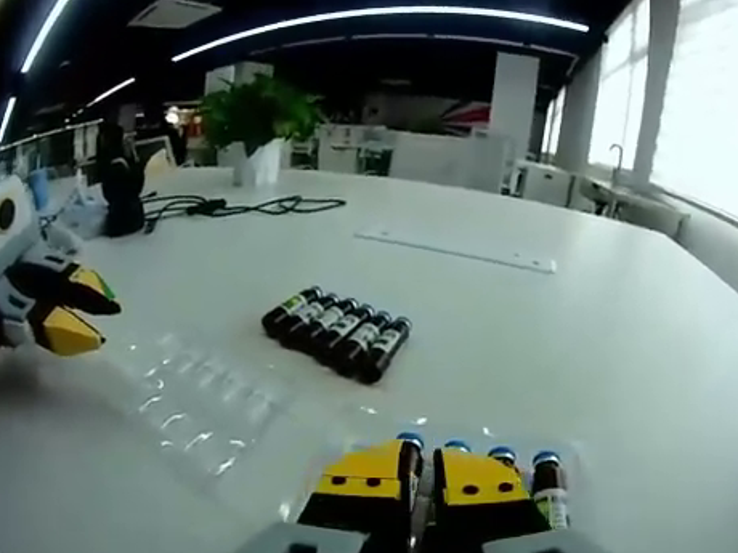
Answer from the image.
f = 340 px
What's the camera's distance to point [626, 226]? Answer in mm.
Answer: 748
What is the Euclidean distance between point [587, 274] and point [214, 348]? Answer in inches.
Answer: 18.4
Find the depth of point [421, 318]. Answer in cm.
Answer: 30.7
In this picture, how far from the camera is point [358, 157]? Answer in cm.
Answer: 453.4
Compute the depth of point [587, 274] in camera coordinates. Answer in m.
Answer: 0.410
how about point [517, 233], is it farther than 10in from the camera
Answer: Yes
